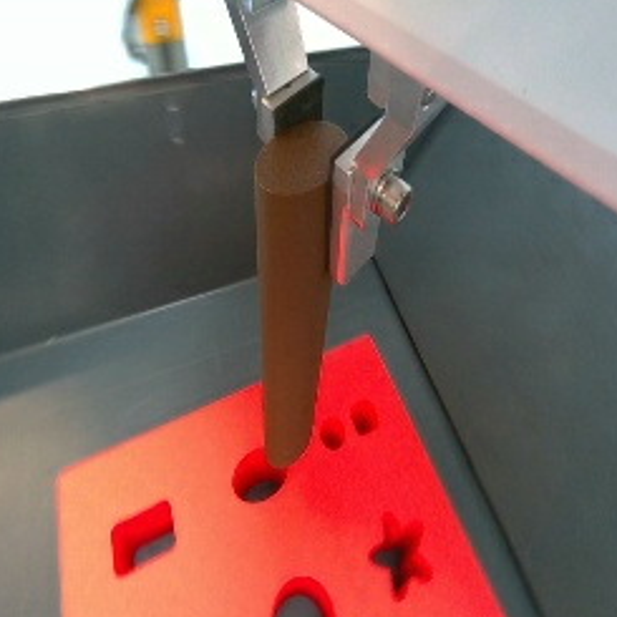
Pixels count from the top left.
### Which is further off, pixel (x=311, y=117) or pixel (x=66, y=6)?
Pixel (x=66, y=6).

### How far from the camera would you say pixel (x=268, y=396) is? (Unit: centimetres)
About 19.0 cm.

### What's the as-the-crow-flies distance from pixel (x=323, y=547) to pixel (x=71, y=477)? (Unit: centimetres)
About 16.2 cm.

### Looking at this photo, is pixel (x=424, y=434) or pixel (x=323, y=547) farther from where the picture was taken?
Pixel (x=424, y=434).

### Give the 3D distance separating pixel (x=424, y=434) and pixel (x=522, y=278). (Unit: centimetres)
About 12.3 cm.

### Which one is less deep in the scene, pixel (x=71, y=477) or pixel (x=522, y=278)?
Pixel (x=71, y=477).

